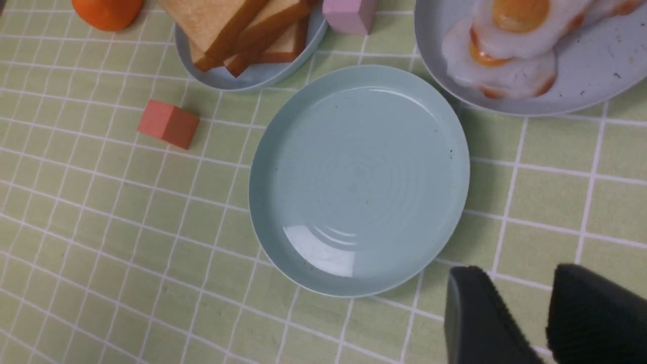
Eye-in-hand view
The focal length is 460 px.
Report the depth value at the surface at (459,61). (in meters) 0.351 meters.
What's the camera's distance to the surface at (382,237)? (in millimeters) 352 millimeters.
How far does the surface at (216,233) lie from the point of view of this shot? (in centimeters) 42.2 centimeters.
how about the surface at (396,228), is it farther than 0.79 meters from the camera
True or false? False.
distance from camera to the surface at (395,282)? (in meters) 0.326 meters.
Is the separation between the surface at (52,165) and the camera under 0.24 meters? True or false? False.
